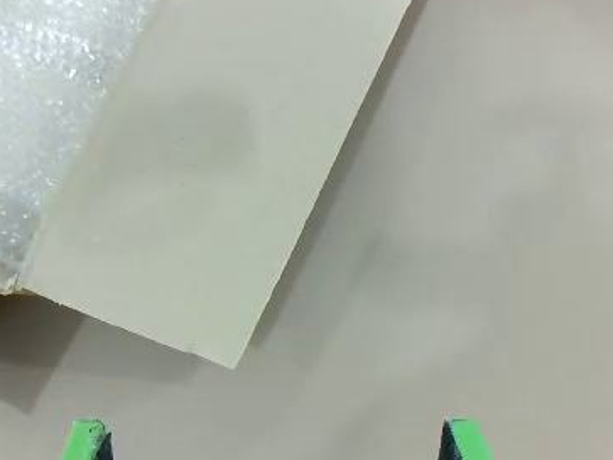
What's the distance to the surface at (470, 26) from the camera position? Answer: Somewhere near 40.4 centimetres.
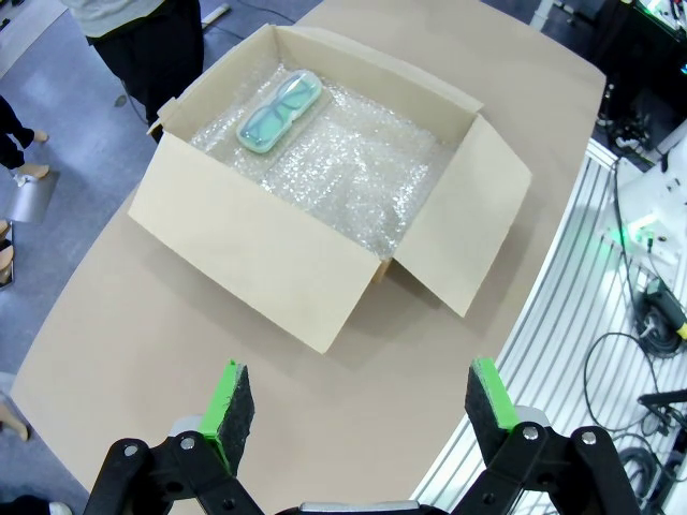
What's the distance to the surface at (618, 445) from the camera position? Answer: Somewhere near 56.1 centimetres.
